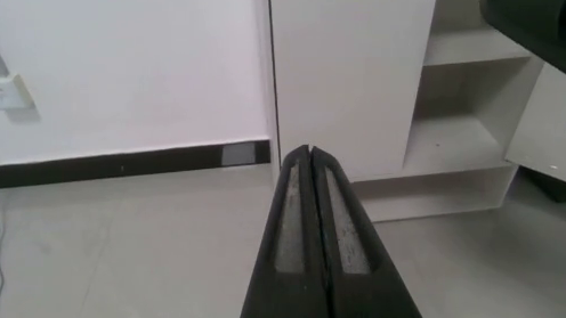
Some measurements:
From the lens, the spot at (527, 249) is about 690 millimetres away.
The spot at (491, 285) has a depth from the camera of 631 millimetres.
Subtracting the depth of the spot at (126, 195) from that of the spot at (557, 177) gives -173 millimetres.
